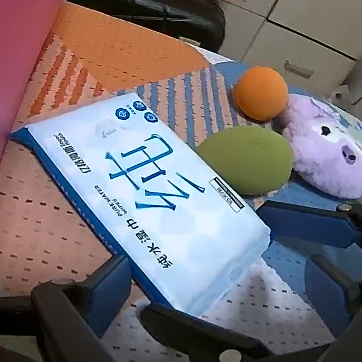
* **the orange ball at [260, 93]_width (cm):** 4.3
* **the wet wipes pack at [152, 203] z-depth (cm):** 17.7
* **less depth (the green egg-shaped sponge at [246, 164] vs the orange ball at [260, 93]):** green egg-shaped sponge
